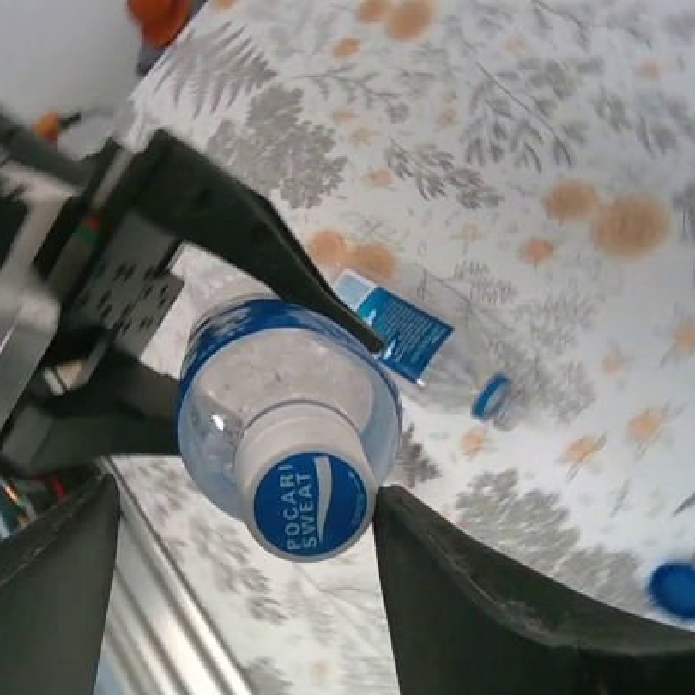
How far away is the loose blue cap located at column 683, row 589 from the hand's fingertips?
[a] 48 mm [b] 89 mm [c] 307 mm [d] 165 mm
[c] 307 mm
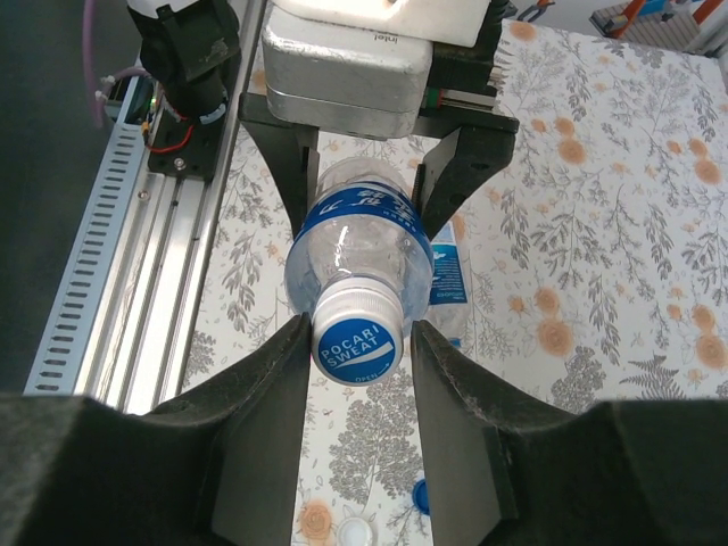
How far away is the loose blue cap located at column 419, row 496 from the hand's fingertips?
[a] 625 mm [b] 325 mm
[b] 325 mm
